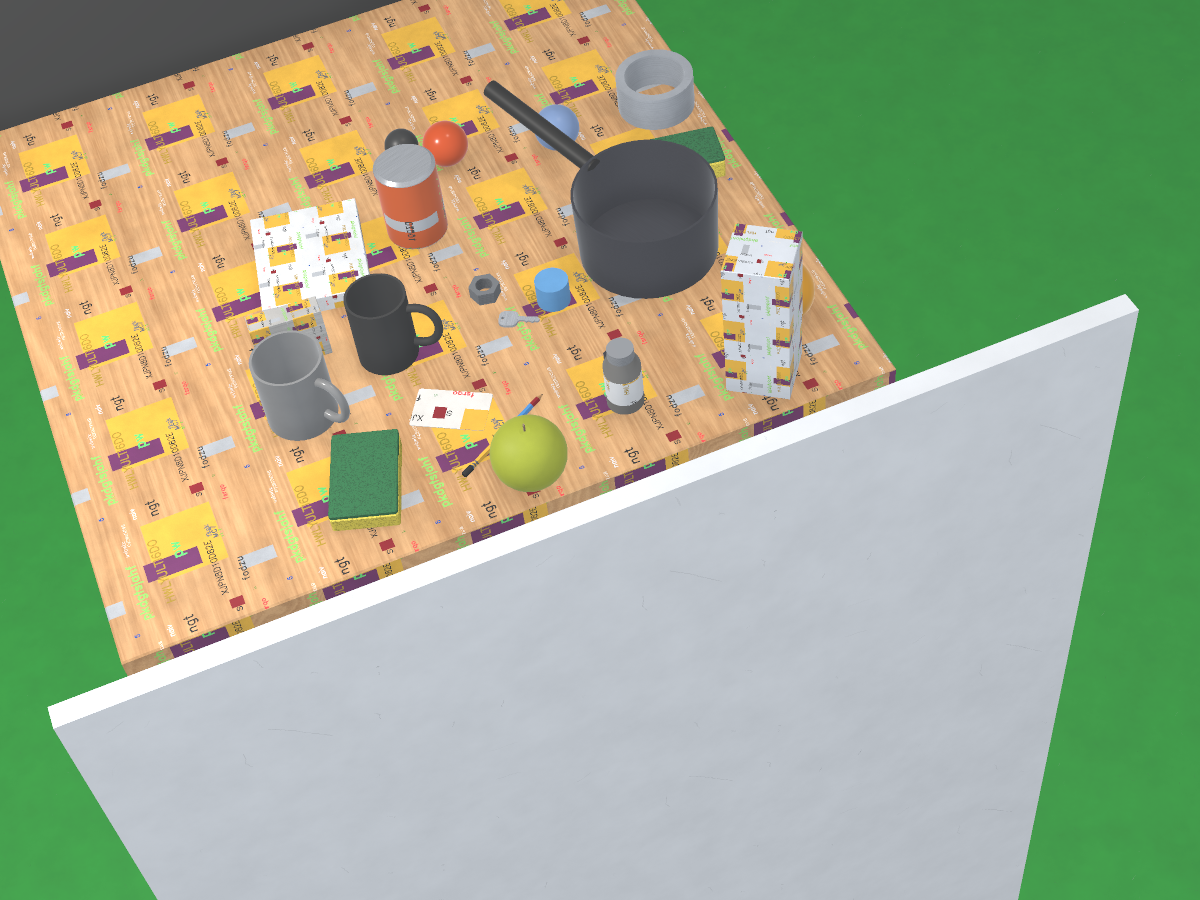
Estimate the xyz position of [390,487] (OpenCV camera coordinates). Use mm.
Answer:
(-224, 40, 2019)

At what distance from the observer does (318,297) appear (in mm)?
2209

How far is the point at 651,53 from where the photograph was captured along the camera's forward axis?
239.4 centimetres

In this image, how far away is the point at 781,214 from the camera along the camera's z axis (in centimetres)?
226.4

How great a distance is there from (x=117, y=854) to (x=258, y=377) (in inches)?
40.17

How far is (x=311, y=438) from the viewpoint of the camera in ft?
6.909

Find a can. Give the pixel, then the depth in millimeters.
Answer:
[410,196], 2206 millimeters

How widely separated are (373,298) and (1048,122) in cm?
182.0

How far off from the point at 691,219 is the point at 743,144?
1345 mm

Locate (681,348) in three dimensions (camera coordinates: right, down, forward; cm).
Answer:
(9.3, -11.5, 214.4)

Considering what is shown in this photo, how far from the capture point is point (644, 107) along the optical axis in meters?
2.349

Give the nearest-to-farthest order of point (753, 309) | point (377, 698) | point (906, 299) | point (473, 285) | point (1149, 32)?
point (377, 698)
point (753, 309)
point (473, 285)
point (906, 299)
point (1149, 32)

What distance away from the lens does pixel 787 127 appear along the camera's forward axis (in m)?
3.585

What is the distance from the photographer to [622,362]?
2031 millimetres

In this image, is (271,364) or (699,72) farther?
(699,72)

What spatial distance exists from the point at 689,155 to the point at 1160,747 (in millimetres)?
1153

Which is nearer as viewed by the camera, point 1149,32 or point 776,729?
point 776,729

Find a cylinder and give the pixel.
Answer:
(552, 289)

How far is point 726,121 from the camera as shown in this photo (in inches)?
142.12
